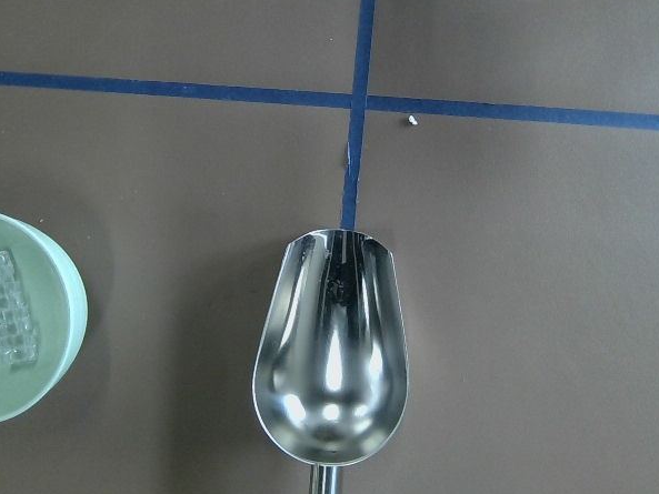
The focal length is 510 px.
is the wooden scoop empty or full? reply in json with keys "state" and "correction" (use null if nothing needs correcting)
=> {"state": "empty", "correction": "the scoop is shiny metal, not wooden"}
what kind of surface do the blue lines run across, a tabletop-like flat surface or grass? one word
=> flat
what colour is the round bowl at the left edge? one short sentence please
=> the bowl is pale green.
How much distance lies between the metal scoop at (331, 350) and the surface at (315, 313), point to point? Answer in centimetres. Tell me briefly.
=> About 2.6 cm.
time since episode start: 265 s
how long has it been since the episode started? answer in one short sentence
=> it's been 265 seconds since the episode started.
